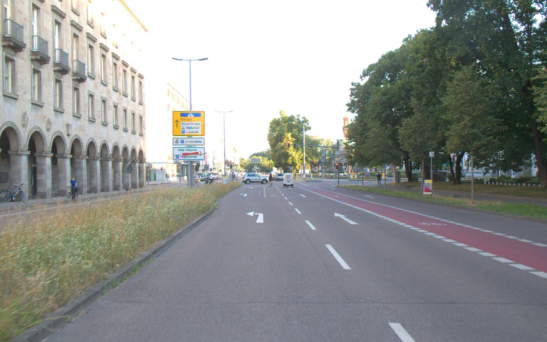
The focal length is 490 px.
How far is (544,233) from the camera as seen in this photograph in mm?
13270

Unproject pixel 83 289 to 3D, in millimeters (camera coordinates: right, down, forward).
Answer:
(-2260, 1344, 5887)

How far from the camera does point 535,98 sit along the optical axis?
1649cm

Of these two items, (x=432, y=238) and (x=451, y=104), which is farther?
(x=451, y=104)

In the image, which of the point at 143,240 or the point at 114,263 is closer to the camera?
the point at 114,263

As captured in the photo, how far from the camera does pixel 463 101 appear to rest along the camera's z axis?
25.1 m

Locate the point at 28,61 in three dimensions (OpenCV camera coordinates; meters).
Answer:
(-16.51, -7.03, 33.40)

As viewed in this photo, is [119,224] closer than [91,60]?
Yes

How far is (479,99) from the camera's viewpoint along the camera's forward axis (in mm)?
25951

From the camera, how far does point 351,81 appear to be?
6320cm

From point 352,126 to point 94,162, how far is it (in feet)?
91.7

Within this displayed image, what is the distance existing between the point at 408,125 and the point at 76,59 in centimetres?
2826

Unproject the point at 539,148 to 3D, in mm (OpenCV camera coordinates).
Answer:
(17429, -1426, 32093)

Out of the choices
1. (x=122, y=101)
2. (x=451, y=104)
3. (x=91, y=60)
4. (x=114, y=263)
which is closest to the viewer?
(x=114, y=263)

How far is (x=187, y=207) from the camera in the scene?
1440 centimetres

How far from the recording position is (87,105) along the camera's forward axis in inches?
1748

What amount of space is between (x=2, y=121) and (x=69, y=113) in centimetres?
1034

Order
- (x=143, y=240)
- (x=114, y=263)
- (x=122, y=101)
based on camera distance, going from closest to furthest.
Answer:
(x=114, y=263) < (x=143, y=240) < (x=122, y=101)

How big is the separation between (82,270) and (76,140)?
39458 millimetres

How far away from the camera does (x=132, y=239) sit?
8.25 metres

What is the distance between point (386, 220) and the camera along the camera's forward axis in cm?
1694

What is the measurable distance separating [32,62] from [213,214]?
23.0m

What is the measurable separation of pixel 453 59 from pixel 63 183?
3030 centimetres
